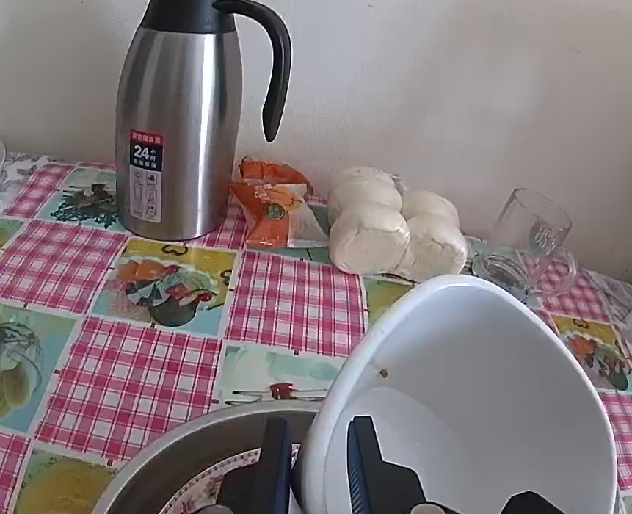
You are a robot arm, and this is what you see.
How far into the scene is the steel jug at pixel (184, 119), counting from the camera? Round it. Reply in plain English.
Around 38 centimetres.

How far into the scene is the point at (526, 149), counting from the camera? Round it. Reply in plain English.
Around 56 centimetres.

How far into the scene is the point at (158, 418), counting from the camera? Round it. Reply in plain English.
Around 29 centimetres.

